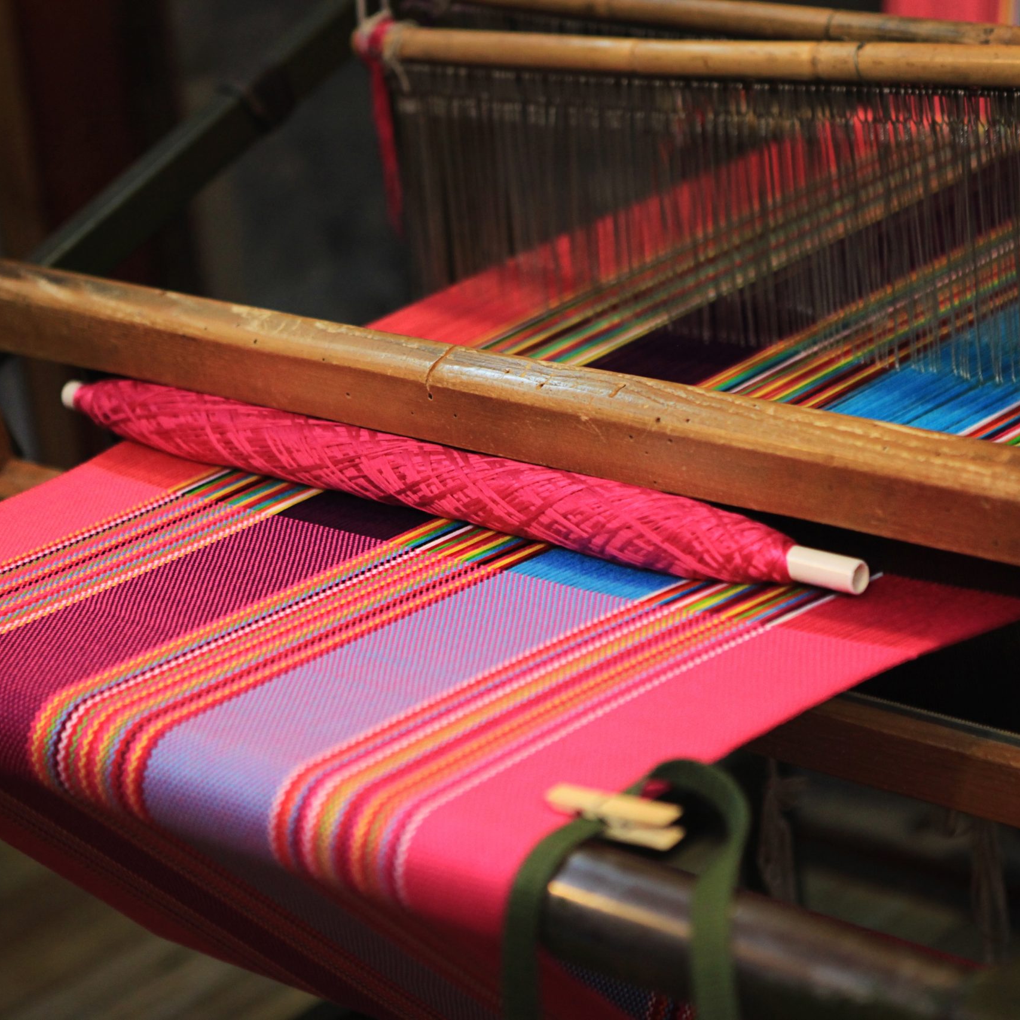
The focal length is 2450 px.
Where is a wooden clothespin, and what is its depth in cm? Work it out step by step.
Pixel: (621, 815)
Opposite edges: (547, 792), (684, 835)
Size in pixels = √((684 - 547)² + (835 - 792)²) = 144 px
Real size ≈ 6.0 cm
Depth = focal length · real size / size in pixels = 2450 · 6.0 / 144 = 102.1 cm
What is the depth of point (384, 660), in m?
1.185
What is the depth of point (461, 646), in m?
1.192
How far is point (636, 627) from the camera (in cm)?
119.4
